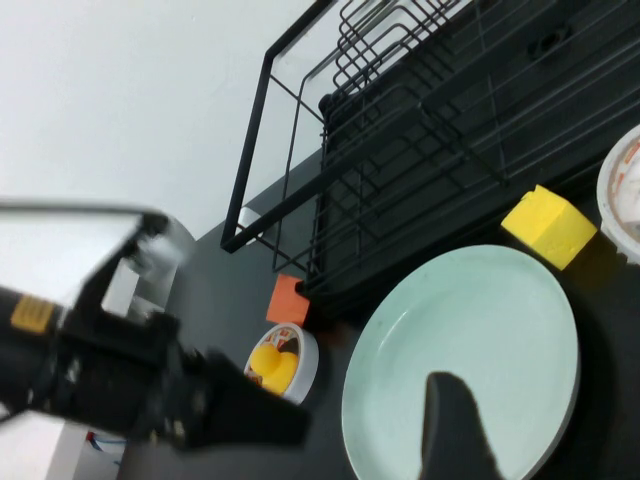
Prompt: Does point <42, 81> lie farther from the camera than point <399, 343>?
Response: yes

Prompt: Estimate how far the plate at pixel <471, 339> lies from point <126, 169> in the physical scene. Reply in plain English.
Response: The distance of point <126, 169> from the plate at pixel <471, 339> is about 0.617 m.

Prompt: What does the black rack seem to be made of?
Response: Metal wire, it seems.

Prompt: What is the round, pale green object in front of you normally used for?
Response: It's a plate, normally used for serving food.

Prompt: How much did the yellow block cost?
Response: I can't tell from the photo.

